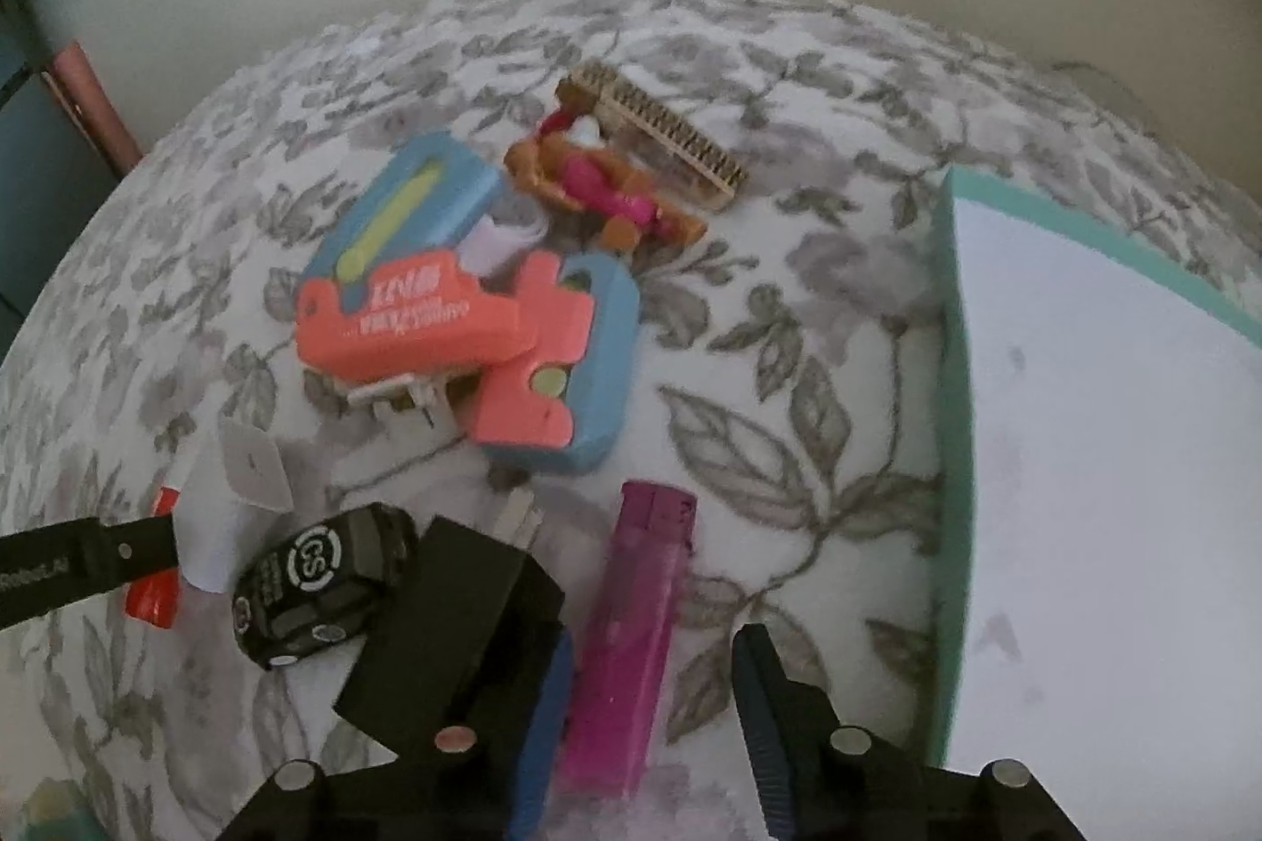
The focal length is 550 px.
> Where in the image do you see the black toy car, and how far from the camera (in centimetres)?
(326, 583), 12 cm
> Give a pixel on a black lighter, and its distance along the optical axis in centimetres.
I can't see the black lighter here.
> Estimate how far from the lens the black charger plug is.
Roughly 10 cm.
> Point to a mint-rimmed white tray.
(962, 417)
